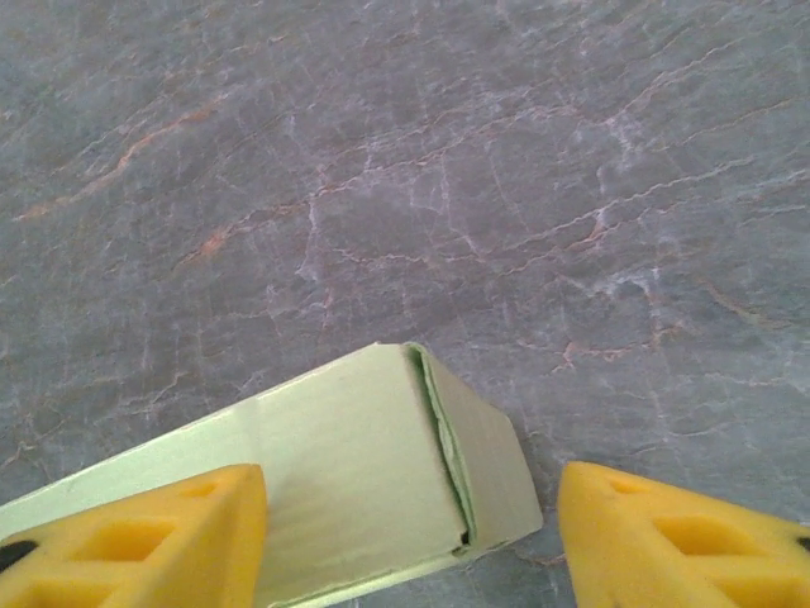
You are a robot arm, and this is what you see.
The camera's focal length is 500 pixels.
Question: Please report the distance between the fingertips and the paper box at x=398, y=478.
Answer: Around 0.4 cm, I'd say.

